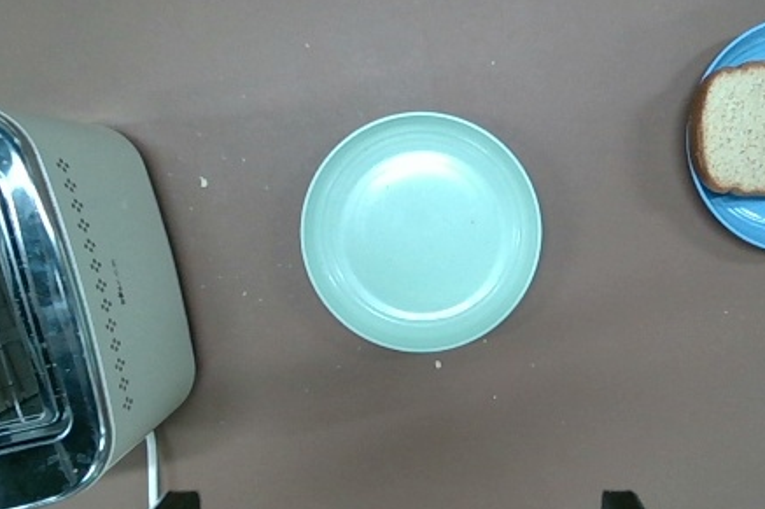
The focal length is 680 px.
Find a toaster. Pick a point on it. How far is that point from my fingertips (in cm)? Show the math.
Where the fingertips would meet: at (404, 504), depth ~ 16.4 cm
Toaster: at (27, 224), depth ~ 39.3 cm
Ahead = object depth - fingertip depth = 39.3 - 16.4 = 22.9 cm
Right of the fingertips ~ -23.5 cm
Down from the fingertips ~ -7.6 cm
Total distance = sqrt(ahead**2 + right**2 + down**2) = sqrt(22.9**2 + (-23.5)**2 + (-7.6)**2) = 33.7 cm
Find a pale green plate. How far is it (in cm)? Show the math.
Position in the image: (419, 216)
Edge pixels: (301, 231), (540, 231)
Apparent span = 540 - 301 = 239 px
Physical span ~ 19.7 cm
Distance from the camera = focal length * physical span / apparent span = 680 * 19.7 / 239 = 56.1 cm
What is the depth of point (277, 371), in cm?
59.0
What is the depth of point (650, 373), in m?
0.60
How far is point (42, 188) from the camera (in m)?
0.40
